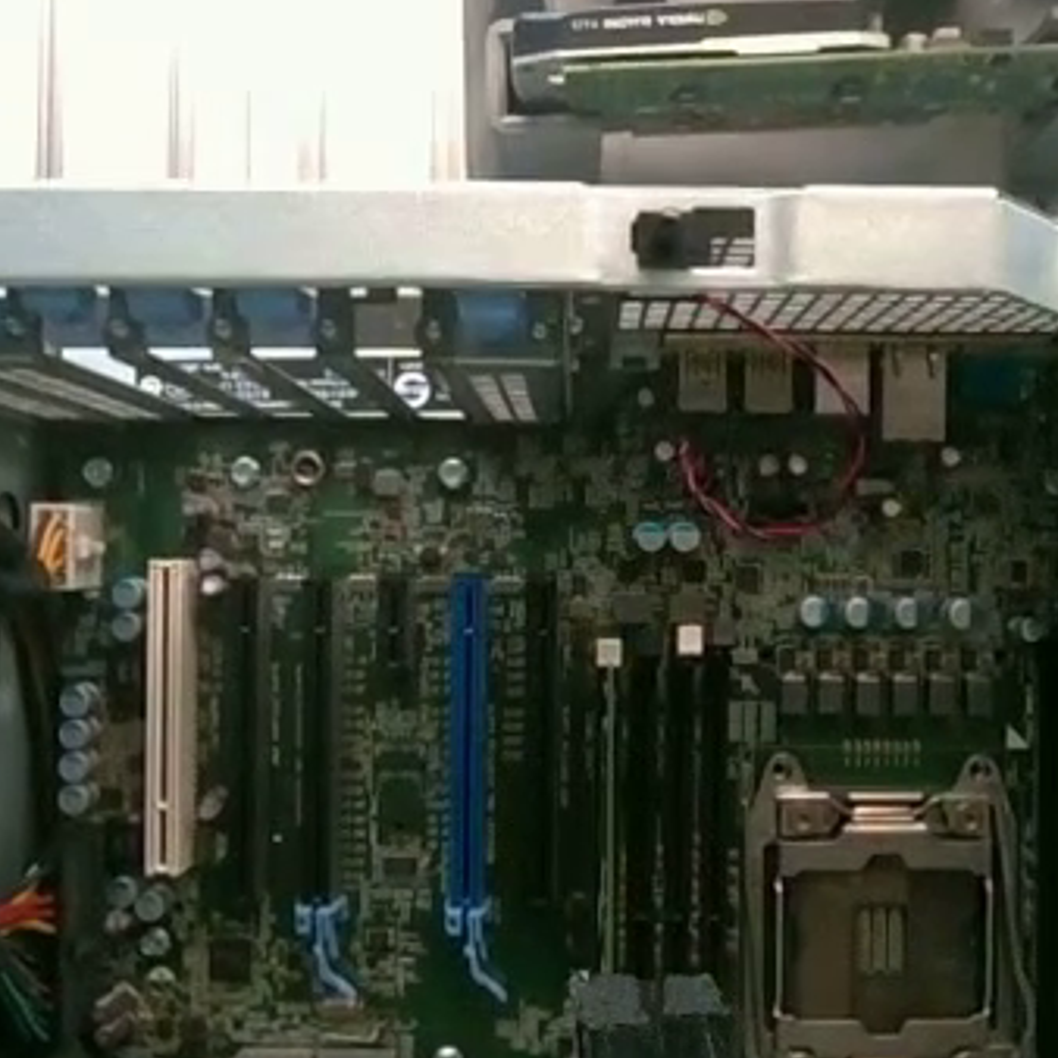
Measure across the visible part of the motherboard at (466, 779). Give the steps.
Real span ~ 27.5 cm
Edge pixels: (68, 822), (1039, 718)
Span in pixels = sqrt((1039 - 68)**2 + (822 - 718)**2) = 977 px
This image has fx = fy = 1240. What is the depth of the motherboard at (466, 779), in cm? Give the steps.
Depth = focal length * real span / span in pixels = 1240 * 27.5 / 977 = 34.9 cm
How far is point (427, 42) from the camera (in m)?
0.367
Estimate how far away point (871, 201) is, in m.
0.198
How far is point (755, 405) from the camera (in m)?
0.333
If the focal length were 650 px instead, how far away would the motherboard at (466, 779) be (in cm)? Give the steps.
Depth = focal length * real span / span in pixels = 650 * 27.5 / 977 = 18.3 cm
